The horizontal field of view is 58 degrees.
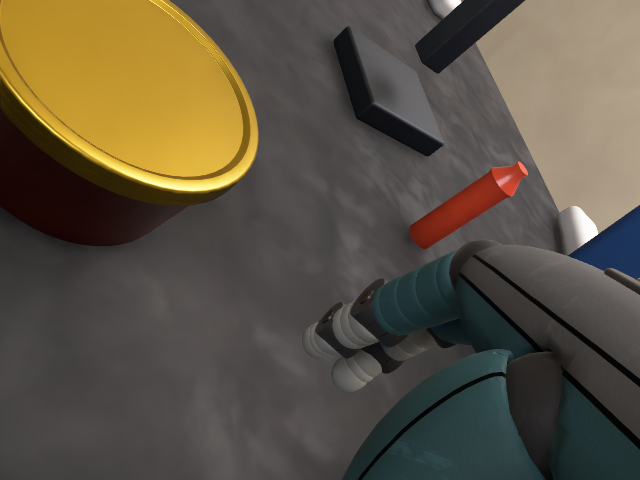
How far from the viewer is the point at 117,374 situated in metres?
0.200

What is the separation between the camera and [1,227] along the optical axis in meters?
0.198

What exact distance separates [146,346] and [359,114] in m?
0.271

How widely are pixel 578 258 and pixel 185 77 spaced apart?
0.259 metres

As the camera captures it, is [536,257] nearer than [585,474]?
No

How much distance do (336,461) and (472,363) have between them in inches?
7.30

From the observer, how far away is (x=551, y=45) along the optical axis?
10.416 ft

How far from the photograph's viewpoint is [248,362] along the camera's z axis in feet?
0.795

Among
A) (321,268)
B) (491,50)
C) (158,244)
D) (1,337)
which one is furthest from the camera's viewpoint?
(491,50)

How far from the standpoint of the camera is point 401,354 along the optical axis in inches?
6.82

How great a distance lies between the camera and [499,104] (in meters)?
0.748

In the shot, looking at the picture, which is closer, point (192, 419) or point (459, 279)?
point (459, 279)

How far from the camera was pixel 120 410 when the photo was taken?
19.4 cm

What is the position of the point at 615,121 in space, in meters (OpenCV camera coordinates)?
(1.436, -0.576, 2.810)

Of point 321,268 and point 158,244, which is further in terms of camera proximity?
point 321,268

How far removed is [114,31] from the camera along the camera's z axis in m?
0.207

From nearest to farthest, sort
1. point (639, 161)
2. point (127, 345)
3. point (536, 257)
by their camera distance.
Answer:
1. point (536, 257)
2. point (127, 345)
3. point (639, 161)

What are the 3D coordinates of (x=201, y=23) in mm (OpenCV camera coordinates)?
(-72, -132, 354)

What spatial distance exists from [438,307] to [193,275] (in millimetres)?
142

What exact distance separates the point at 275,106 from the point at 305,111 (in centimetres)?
3.0

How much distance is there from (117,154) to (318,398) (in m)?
0.141

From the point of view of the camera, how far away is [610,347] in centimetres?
6.9

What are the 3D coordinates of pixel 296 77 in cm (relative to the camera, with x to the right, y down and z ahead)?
(-1.6, -11.3, 40.2)
